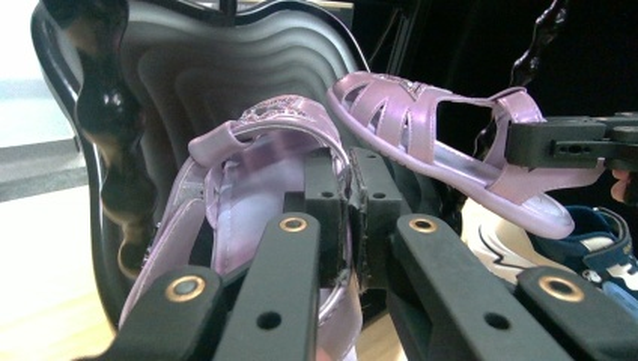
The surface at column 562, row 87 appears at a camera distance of 105 centimeters.
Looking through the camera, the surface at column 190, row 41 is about 27 centimeters away.
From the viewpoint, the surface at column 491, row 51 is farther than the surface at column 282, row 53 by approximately 96 centimeters.
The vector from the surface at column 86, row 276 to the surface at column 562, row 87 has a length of 131 centimeters.
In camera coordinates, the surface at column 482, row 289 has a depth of 6 centimeters.
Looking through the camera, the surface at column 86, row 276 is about 30 centimeters away.
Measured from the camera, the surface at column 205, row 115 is 25 centimeters away.
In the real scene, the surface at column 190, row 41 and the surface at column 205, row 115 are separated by 7 centimeters, point to point.
